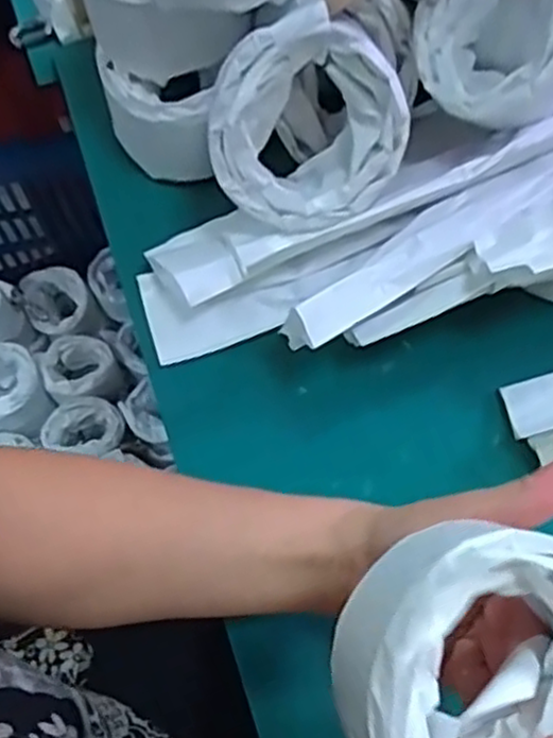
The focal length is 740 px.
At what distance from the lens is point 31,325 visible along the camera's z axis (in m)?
1.080

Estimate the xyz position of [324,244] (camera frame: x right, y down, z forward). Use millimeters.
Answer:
(28, -62, 456)

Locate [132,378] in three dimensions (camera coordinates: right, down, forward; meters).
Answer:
(-0.194, 0.029, 1.046)

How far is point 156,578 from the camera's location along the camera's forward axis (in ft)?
1.098

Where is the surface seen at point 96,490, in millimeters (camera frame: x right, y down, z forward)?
(-83, 59, 341)

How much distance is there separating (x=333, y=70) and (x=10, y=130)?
2.162ft

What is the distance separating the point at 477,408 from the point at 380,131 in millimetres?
157

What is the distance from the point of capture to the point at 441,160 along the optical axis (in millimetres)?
468

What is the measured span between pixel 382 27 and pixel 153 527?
296mm

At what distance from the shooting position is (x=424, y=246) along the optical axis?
0.418m

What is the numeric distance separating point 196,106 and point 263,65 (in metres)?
0.068

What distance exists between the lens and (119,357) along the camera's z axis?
1.056 meters

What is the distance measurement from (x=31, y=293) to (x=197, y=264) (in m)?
0.727

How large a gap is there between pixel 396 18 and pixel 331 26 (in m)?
0.070

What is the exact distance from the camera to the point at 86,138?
54.6 centimetres

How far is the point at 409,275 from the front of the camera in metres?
0.414

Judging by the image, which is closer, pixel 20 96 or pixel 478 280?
pixel 478 280

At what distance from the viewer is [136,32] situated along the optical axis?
453mm

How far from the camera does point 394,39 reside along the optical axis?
461 mm
